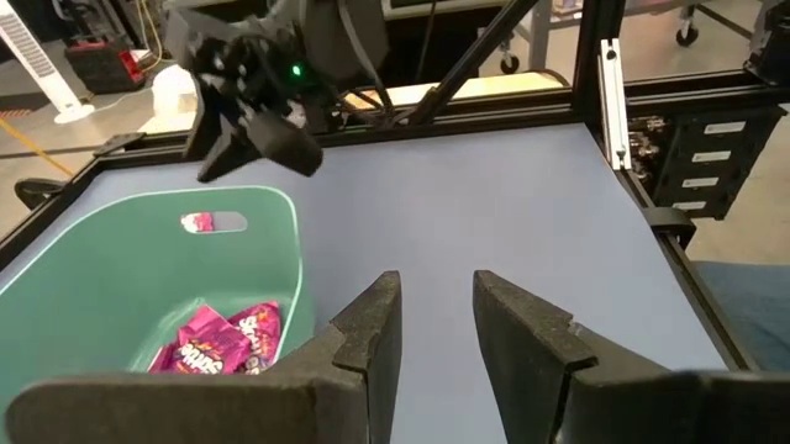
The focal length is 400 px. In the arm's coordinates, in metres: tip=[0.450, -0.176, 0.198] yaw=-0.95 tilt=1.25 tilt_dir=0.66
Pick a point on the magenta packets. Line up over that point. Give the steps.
Magenta packets: at (224, 343)
Going straight down, the gripper lands: below the image
Error right in the image: about -0.178 m
Error up in the image: about 0.126 m
Image right, in the arm's axes = (cos(yaw), sin(yaw)) = (cos(-0.95), sin(-0.95)) = (0.582, -0.813)
Image up, in the arm's axes = (-sin(yaw), cos(yaw)) = (0.813, 0.582)
Move = error right * image right + error up * image up = -0.178 * (0.582, -0.813) + 0.126 * (0.813, 0.582) = (-0.001, 0.218) m
Target = tip + move = (0.450, -0.176) + (-0.001, 0.218) = (0.449, 0.042) m
Length of the move = sqrt((-0.001)^2 + 0.218^2) = 0.218 m
Already lined up (within 0.02 m)? 0.218 >= 0.02, so no
